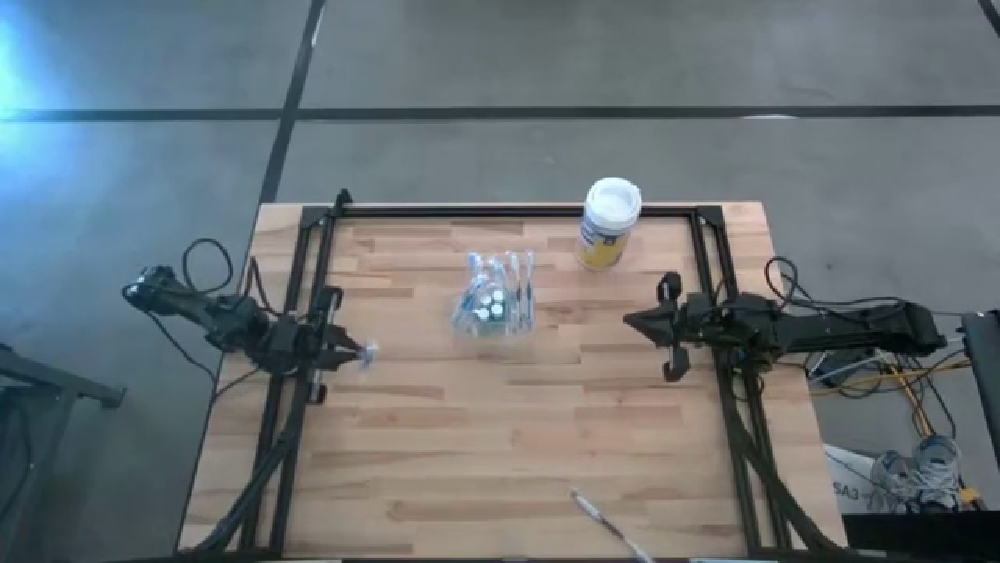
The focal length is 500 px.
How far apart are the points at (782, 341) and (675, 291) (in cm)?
18.9
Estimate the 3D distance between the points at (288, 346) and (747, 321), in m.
0.690
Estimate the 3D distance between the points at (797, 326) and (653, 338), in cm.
24.0
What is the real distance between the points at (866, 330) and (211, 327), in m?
1.057
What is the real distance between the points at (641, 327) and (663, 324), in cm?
3.7
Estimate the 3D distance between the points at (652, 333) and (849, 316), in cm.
31.9
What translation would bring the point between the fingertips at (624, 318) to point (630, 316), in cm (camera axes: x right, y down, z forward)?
1.0, -0.3, -0.5
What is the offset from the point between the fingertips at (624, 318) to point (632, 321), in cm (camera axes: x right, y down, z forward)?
1.1, 0.5, -0.9
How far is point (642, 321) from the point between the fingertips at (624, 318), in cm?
3.2
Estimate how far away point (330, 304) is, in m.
0.763
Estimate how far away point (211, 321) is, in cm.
80.0
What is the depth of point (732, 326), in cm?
80.9
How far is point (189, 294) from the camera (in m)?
0.825
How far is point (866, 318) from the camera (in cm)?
81.2
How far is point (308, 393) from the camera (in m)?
0.741
